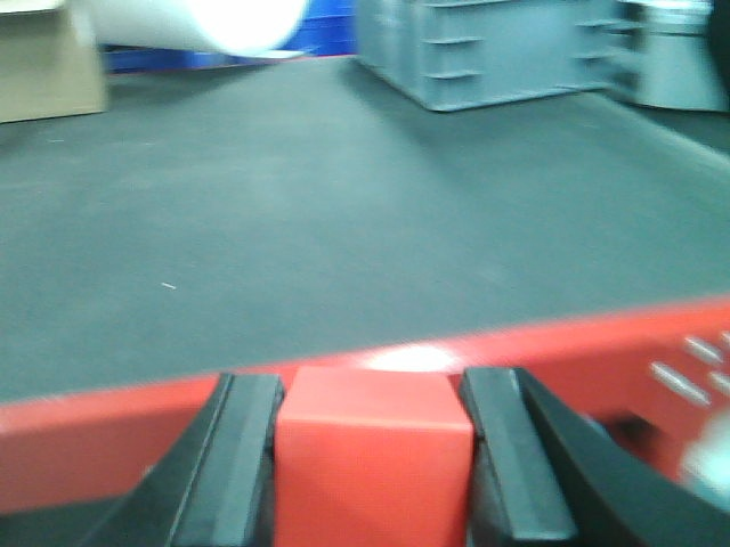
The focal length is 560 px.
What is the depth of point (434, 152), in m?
0.979
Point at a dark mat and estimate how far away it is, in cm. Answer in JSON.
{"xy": [341, 204], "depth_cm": 81.9}
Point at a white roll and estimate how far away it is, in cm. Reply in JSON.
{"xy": [204, 17], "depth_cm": 134.5}
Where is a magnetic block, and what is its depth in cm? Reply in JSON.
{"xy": [374, 483], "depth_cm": 9.4}
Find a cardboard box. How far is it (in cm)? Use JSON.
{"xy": [47, 74], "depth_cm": 119.7}
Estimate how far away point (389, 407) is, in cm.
10.0
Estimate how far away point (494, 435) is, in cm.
8.9
